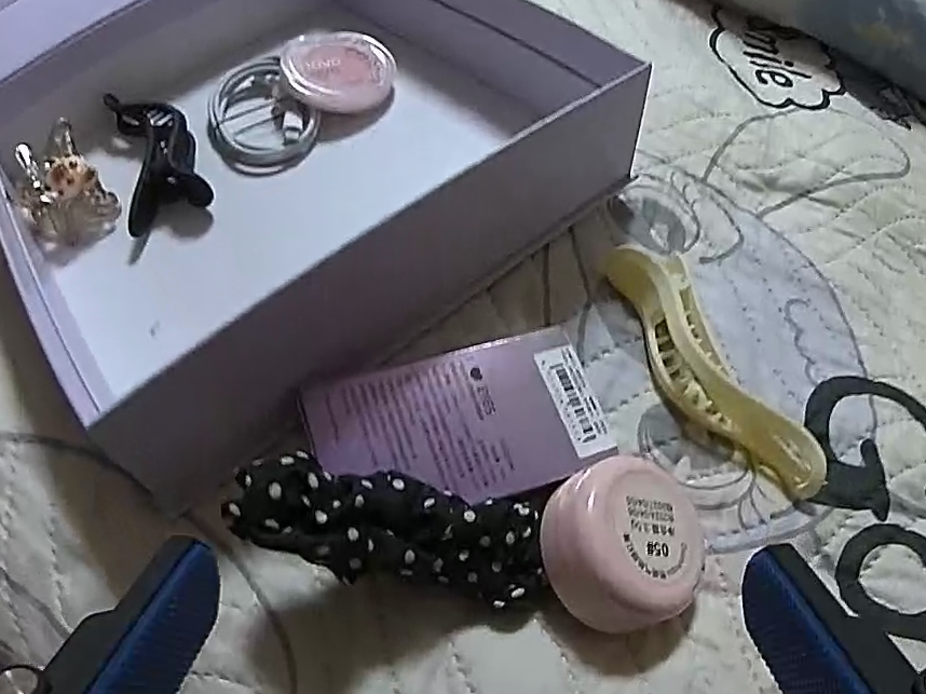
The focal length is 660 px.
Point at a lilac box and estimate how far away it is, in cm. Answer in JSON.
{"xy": [468, 120], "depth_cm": 28.6}
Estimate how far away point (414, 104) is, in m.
0.293
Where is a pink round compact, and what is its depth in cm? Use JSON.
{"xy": [618, 539], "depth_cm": 16.6}
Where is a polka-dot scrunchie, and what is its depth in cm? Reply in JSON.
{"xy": [349, 524], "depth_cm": 15.1}
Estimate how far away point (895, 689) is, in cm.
6.5
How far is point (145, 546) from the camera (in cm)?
17.8
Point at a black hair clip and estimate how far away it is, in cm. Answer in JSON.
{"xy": [168, 178], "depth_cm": 24.5}
